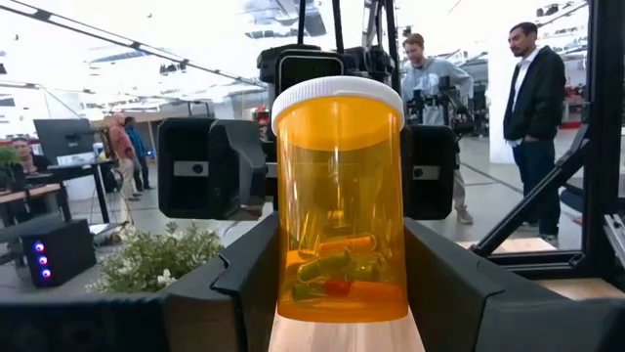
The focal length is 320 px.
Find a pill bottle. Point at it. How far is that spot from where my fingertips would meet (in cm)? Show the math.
Where the fingertips would meet: at (343, 234), depth ~ 11.0 cm
Pill bottle: at (337, 113), depth ~ 9.1 cm
Ahead = object depth - fingertip depth = 9.1 - 11.0 = -1.9 cm
Right of the fingertips ~ -0.4 cm
Down from the fingertips ~ -3.8 cm
Straight-line distance = sqrt(ahead**2 + right**2 + down**2) = sqrt((-1.9)**2 + (-0.4)**2 + (-3.8)**2) = 4.3 cm
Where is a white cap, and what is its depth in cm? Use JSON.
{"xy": [335, 86], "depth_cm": 9.2}
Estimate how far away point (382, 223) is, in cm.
8.8
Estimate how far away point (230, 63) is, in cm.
453.9
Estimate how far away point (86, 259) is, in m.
2.93
